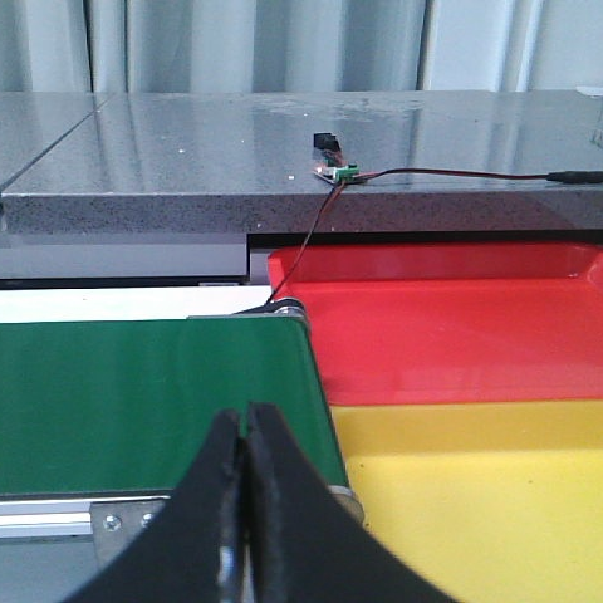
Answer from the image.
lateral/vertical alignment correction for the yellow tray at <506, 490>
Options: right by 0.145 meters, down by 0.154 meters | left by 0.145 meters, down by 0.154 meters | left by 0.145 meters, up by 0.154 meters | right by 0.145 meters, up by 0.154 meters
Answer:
right by 0.145 meters, down by 0.154 meters
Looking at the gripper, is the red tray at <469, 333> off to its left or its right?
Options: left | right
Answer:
right
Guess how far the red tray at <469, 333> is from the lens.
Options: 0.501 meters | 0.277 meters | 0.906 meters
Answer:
0.501 meters
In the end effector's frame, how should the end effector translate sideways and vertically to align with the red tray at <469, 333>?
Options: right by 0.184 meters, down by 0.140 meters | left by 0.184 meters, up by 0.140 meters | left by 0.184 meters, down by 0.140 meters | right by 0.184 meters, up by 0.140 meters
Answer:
right by 0.184 meters, down by 0.140 meters
